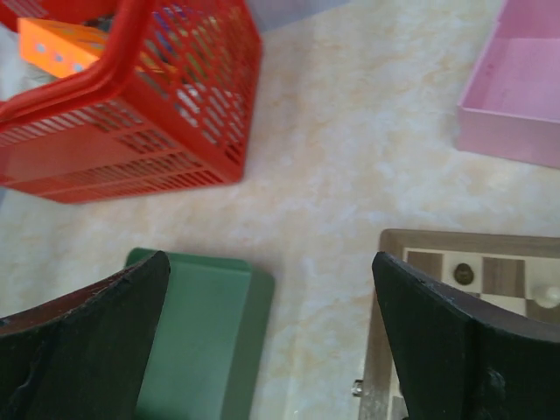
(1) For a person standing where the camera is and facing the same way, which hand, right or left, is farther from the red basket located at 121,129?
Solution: Right.
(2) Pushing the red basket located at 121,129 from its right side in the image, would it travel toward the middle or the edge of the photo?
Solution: The edge.
